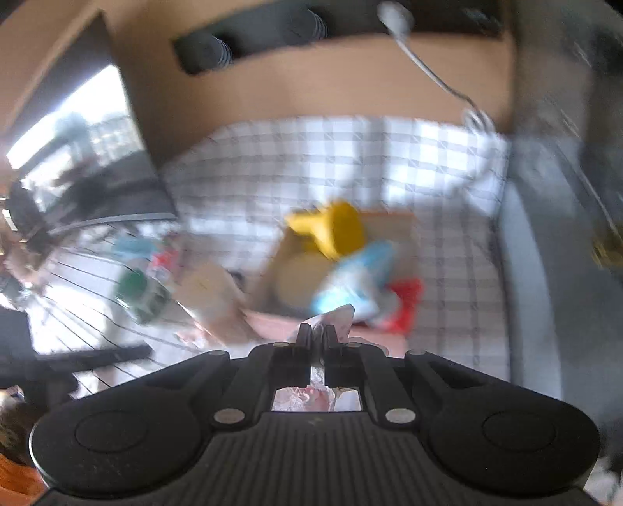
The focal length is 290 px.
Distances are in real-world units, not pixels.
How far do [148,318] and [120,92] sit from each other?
370 millimetres

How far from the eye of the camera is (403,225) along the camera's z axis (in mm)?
385

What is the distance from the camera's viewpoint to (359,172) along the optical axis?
0.437 m

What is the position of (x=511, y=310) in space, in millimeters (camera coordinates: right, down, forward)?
(250, 57, 309)

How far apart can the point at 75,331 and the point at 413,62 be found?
2.701ft

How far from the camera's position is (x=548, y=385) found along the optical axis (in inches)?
7.42

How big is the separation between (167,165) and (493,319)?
647 mm

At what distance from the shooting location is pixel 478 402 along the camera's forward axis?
5.6cm

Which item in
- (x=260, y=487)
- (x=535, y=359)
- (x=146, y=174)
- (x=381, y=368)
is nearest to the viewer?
(x=260, y=487)

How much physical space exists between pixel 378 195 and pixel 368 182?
0.030m

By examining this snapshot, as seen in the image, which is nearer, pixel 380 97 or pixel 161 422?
pixel 161 422

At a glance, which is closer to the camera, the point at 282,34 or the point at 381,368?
the point at 381,368

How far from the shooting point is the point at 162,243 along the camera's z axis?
50.8cm

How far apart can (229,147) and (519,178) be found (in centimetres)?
48.1

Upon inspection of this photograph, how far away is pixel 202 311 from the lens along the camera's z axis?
0.322m

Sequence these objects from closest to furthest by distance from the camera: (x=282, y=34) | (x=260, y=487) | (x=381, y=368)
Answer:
(x=260, y=487), (x=381, y=368), (x=282, y=34)

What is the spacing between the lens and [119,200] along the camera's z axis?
19.14 inches

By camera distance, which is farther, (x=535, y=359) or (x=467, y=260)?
(x=467, y=260)

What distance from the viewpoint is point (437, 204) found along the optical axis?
16.66 inches

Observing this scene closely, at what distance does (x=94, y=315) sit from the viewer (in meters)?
0.482

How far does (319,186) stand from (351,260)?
0.182 meters

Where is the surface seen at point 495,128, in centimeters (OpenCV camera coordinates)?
(26.6, -20.4, 33.3)

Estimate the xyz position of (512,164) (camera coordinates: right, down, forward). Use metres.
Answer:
(0.256, -0.134, 0.298)
